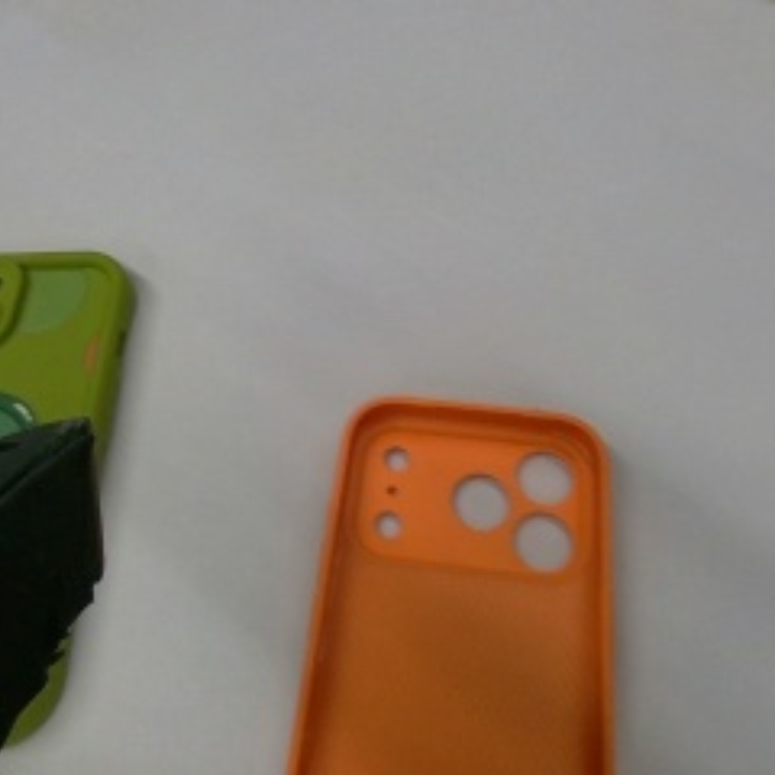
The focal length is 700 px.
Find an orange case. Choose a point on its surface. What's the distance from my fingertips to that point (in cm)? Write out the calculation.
Where the fingertips would meet: pixel (426, 441), depth ≈ 11.2 cm
Orange case: pixel (460, 686), depth ≈ 17.6 cm
Forward = object depth − fingertip depth = 17.6 − 11.2 = 6.4 cm
Right of the fingertips ≈ 1.4 cm
Down from the fingertips ≈ 6.7 cm
Total distance = √(forward² + right² + down²) = √(6.4² + 1.4² + 6.7²) = 9.4 cm
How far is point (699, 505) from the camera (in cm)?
19.6
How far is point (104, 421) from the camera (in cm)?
21.3
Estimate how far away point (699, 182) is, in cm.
25.3
